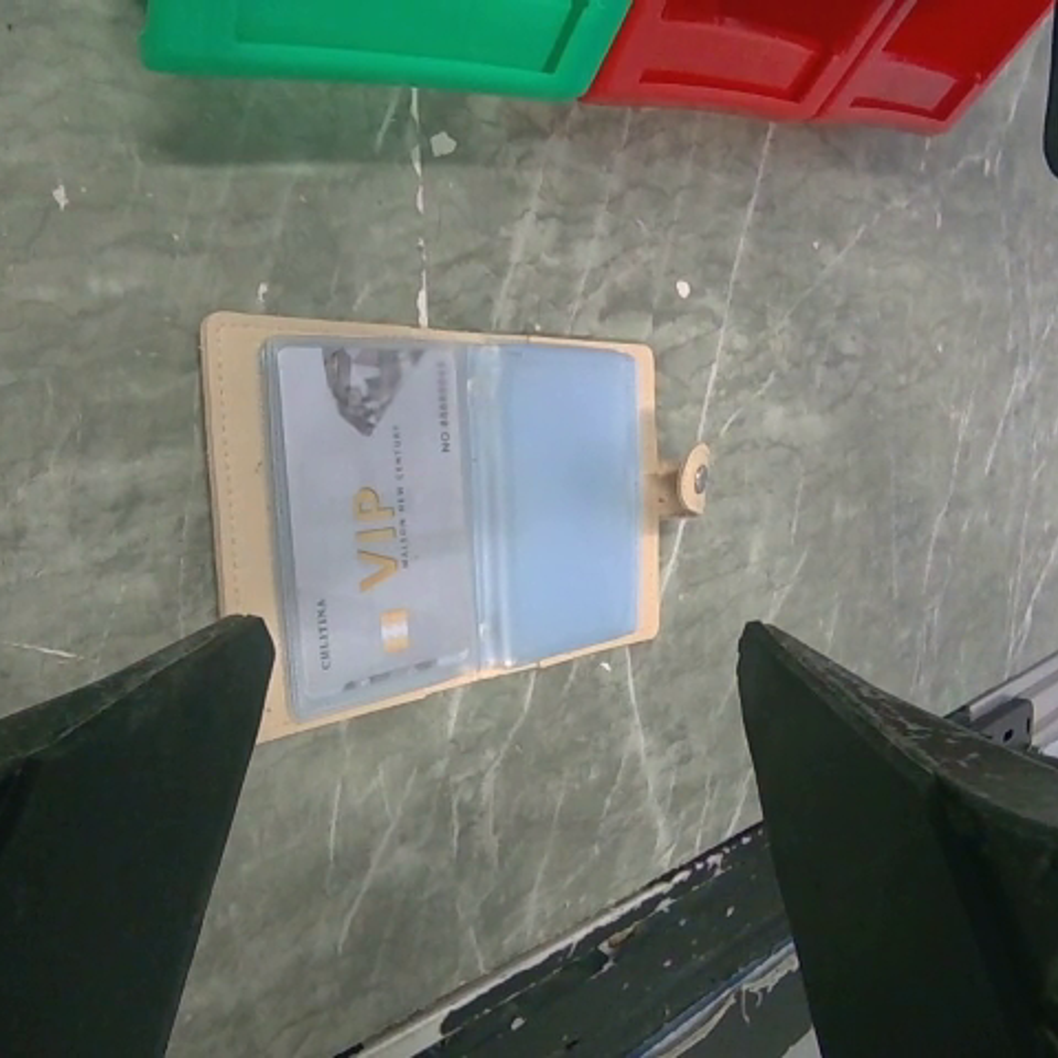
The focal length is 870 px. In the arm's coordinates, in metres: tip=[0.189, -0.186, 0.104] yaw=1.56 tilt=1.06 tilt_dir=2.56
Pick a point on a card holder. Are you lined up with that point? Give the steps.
Card holder: at (439, 519)
Where the gripper would land, going straight down: (287, 598)
Error right in the picture ≈ 0.049 m
Error up in the picture ≈ 0.020 m
Picture right, in the arm's axes = (cos(yaw), sin(yaw)) = (cos(1.56), sin(1.56)) = (0.011, 1.000)
Picture up, in the arm's axes = (-sin(yaw), cos(yaw)) = (-1.000, 0.011)
Move = error right × picture right + error up × picture up = 0.049 × (0.011, 1.000) + 0.020 × (-1.000, 0.011) = (-0.019, 0.049) m
Target = tip + move = (0.189, -0.186) + (-0.019, 0.049) = (0.170, -0.137) m
Length of the move = √((-0.019)² + 0.049²) = 0.053 m
Lined up (within 0.02 m)? 0.053 ≥ 0.02, so no
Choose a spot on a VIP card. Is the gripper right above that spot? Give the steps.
VIP card: at (373, 532)
Where the gripper would land, going straight down: (287, 598)
Error right in the picture ≈ 0.027 m
Error up in the picture ≈ 0.016 m
Picture right, in the arm's axes = (cos(yaw), sin(yaw)) = (cos(1.56), sin(1.56)) = (0.011, 1.000)
Picture up, in the arm's axes = (-sin(yaw), cos(yaw)) = (-1.000, 0.011)
Move = error right × picture right + error up × picture up = 0.027 × (0.011, 1.000) + 0.016 × (-1.000, 0.011) = (-0.016, 0.027) m
Target = tip + move = (0.189, -0.186) + (-0.016, 0.027) = (0.173, -0.159) m
Length of the move = √((-0.016)² + 0.027²) = 0.031 m
Lined up (within 0.02 m)? 0.031 ≥ 0.02, so no
